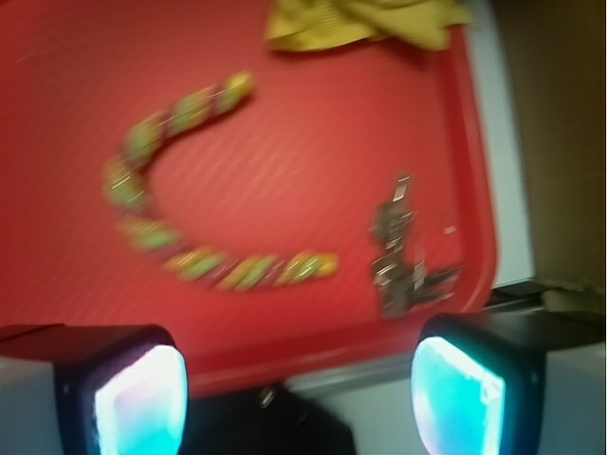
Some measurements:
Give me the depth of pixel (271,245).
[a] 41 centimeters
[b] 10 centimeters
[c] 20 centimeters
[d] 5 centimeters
c
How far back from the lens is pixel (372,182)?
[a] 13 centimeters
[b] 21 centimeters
b
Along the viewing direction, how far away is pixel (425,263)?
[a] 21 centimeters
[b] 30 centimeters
a
